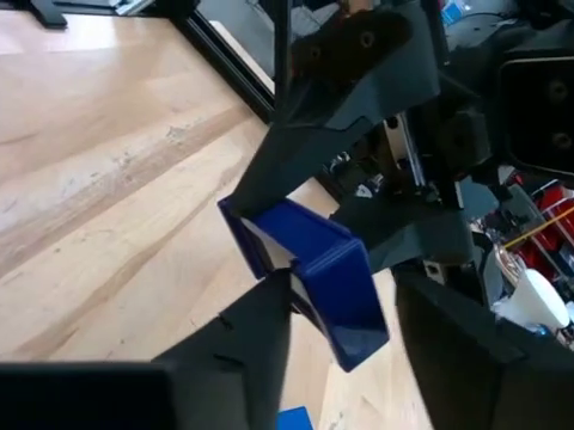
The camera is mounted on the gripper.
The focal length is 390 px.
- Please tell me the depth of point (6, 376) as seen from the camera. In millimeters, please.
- Roughly 35 mm from the viewpoint.
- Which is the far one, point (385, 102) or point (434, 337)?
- Point (385, 102) is further.
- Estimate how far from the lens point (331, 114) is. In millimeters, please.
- Depth: 120 mm.
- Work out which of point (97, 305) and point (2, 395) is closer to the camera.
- Point (2, 395) is closer to the camera.
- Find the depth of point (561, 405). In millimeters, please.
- Estimated at 44 mm.
